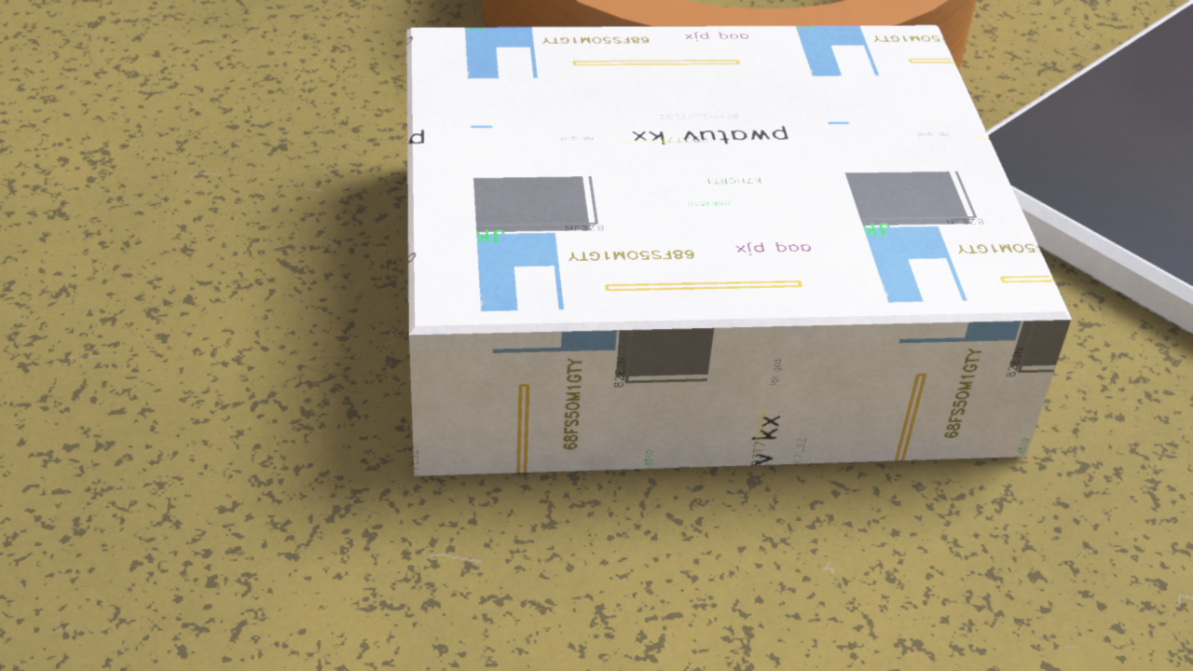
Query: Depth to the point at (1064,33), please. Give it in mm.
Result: 328mm.
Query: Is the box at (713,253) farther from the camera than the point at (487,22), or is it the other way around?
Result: The point at (487,22).
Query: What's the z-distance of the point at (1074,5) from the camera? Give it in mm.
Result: 337mm.
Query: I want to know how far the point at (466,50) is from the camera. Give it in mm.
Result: 260mm.
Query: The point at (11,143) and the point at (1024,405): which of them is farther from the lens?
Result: The point at (11,143).
